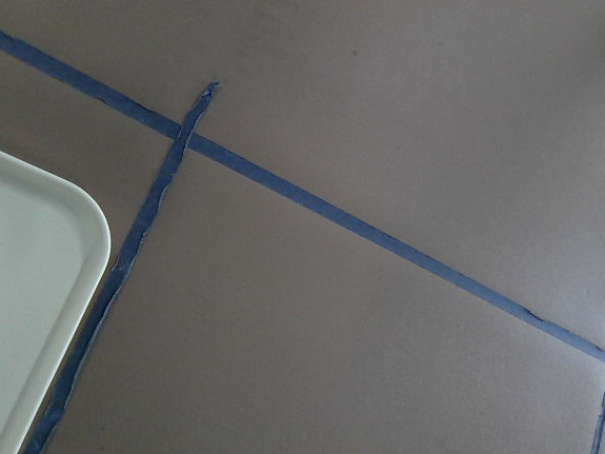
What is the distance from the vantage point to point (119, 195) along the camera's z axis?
270 mm

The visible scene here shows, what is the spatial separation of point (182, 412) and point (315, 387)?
83mm

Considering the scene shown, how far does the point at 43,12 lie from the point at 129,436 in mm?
233

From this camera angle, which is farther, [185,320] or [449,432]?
[449,432]

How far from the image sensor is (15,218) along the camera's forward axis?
9.70 inches

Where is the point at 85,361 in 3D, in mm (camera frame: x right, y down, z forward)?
(-114, 71, 256)

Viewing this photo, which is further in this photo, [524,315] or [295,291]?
[524,315]

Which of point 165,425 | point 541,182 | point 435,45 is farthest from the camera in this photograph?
point 541,182

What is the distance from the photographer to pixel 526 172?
396mm

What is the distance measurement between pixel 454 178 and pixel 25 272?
28.6 centimetres

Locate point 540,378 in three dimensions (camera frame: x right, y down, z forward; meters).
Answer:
(0.188, 0.120, 0.383)

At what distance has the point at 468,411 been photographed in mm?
352

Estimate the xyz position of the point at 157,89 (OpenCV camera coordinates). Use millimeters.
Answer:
(-84, -79, 284)

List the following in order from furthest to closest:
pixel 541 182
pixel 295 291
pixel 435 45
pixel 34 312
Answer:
pixel 541 182, pixel 435 45, pixel 295 291, pixel 34 312

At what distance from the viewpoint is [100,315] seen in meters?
0.261

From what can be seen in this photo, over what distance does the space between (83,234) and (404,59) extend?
24.8 centimetres

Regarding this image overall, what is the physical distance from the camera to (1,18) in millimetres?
255

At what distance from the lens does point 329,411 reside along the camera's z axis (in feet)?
1.014

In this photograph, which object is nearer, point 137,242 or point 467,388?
point 137,242

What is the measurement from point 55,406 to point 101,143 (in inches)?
5.51

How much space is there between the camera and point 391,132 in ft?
1.138

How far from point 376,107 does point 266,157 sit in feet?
0.298

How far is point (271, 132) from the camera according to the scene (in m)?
0.310
